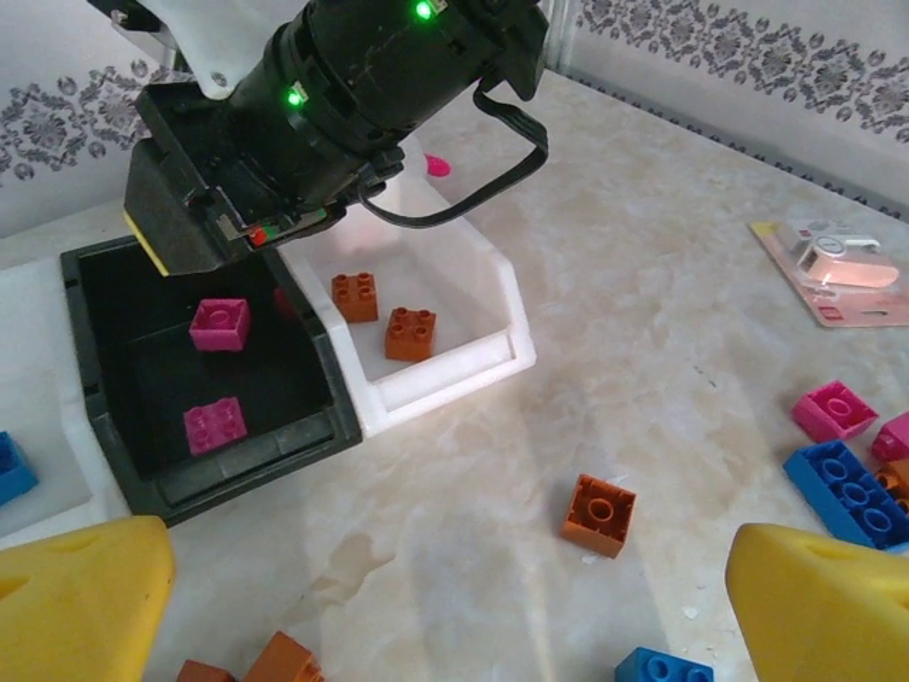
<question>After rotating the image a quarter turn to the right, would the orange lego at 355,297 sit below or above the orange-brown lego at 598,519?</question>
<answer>above</answer>
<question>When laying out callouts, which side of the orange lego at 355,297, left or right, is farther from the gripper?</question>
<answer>left</answer>
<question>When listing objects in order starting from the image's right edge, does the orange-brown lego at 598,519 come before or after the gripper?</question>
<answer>before</answer>
